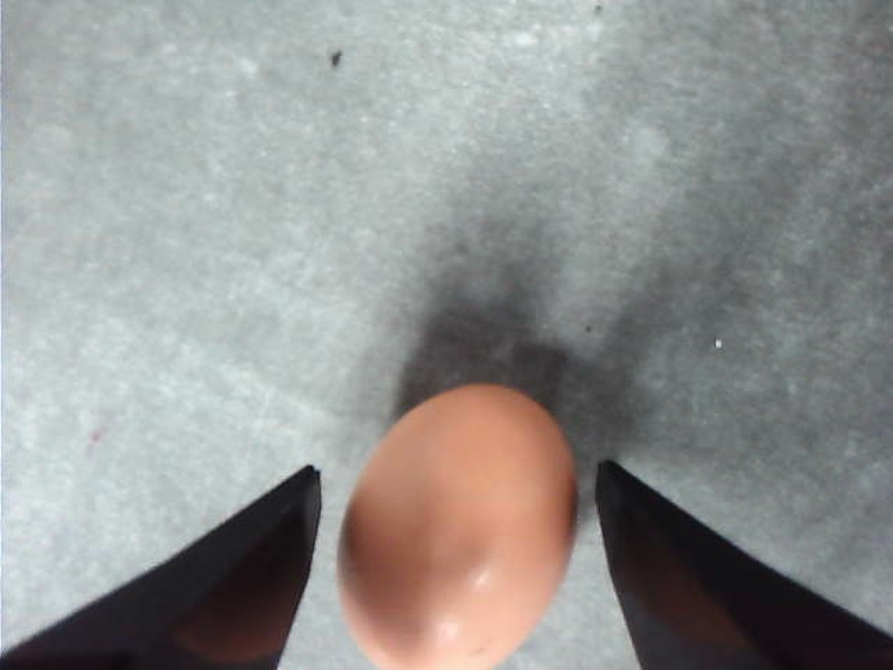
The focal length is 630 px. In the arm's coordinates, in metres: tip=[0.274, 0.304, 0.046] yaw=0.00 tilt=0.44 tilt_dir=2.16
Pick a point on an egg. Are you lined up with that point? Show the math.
Egg: pixel (458, 522)
Spot straight below the gripper: (462, 484)
Error right in the picture ≈ 0.003 m
Error up in the picture ≈ -0.002 m
Picture right, in the arm's axes = (cos(yaw), sin(yaw)) = (cos(0.00), sin(0.00)) = (1.000, 0.000)
Picture up, in the arm's axes = (-sin(yaw), cos(yaw)) = (0.000, 1.000)
Move = error right · picture right + error up · picture up = 0.003 · (1.000, 0.000) + (-0.002) · (0.000, 1.000) = (0.003, -0.002) m
Goal = tip + move = (0.274, 0.304) + (0.003, -0.002) = (0.277, 0.302) m
Length of the move = √(0.003² + (-0.002)²) = 0.004 m
Lined up (within 0.02 m)? 0.004 < 0.02, so yes
